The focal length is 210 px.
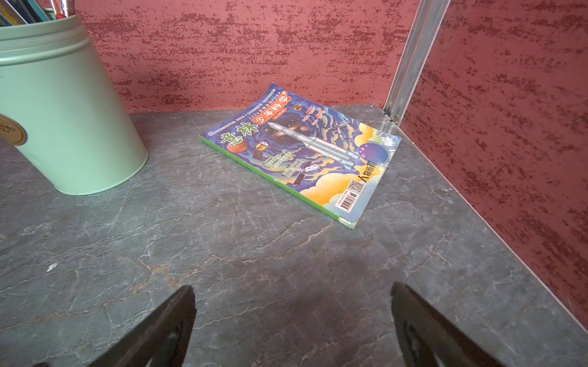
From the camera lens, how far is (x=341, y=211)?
233 mm

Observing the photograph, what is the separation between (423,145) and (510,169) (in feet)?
0.513

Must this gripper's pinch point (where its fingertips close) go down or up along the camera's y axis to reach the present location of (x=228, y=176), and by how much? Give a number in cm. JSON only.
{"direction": "up", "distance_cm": 5.4}

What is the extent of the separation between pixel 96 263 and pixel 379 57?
1.700 feet

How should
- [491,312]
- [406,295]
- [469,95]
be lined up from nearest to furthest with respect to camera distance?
[406,295] < [491,312] < [469,95]

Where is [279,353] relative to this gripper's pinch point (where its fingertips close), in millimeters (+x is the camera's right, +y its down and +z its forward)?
(-8, 69, 58)

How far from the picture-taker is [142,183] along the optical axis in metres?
0.264

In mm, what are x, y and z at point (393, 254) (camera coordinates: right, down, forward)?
(105, 71, 210)

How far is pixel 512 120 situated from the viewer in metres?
0.264

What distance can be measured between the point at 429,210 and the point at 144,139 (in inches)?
16.47

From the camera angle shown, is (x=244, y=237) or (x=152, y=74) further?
(x=152, y=74)

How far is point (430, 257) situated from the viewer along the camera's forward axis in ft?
0.683

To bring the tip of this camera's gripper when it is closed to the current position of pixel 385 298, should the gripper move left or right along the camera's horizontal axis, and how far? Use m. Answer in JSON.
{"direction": "right", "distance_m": 0.083}

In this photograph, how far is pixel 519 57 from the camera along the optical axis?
25.2cm

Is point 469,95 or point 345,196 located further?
point 469,95

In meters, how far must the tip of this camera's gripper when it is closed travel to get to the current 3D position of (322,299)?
0.099

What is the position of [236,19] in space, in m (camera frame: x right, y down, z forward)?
(-0.088, -0.247, 0.341)

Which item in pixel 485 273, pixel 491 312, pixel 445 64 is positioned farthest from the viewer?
pixel 445 64

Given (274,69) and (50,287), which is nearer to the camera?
(50,287)

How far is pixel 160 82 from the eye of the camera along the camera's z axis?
0.386m

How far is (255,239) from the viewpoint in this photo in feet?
0.708

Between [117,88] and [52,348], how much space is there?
38.6cm

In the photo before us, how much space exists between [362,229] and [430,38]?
1.190 ft

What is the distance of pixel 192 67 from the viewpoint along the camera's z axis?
0.376 meters

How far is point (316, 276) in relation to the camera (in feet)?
0.631

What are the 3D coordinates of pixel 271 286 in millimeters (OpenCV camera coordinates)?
(-16, 89, 185)

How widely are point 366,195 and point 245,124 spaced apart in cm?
22.3
